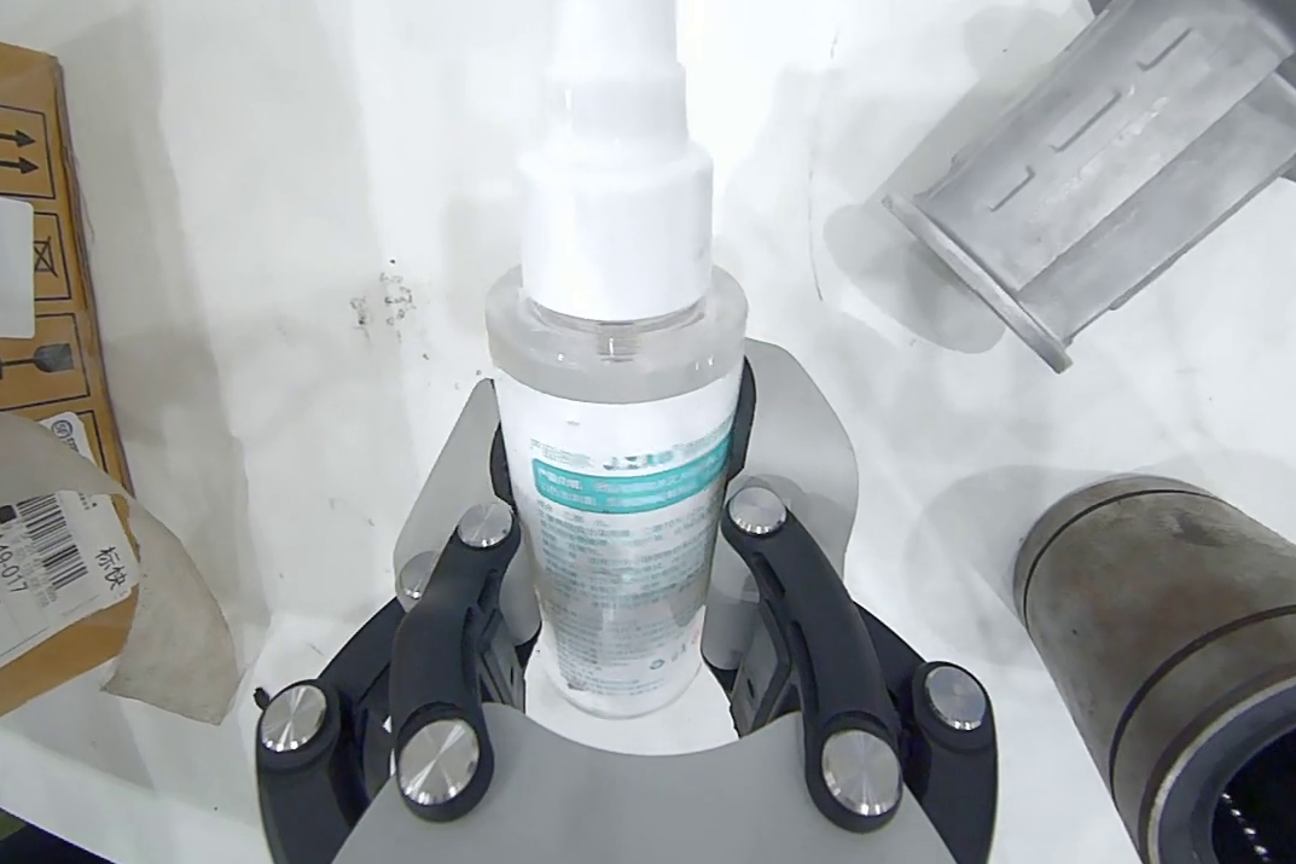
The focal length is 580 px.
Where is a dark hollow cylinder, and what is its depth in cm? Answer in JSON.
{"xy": [1238, 728], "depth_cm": 6.6}
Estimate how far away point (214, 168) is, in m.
0.188
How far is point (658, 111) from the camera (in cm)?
6.2
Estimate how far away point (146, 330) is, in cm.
20.9
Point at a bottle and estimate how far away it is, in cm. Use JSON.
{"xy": [615, 329], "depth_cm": 7.2}
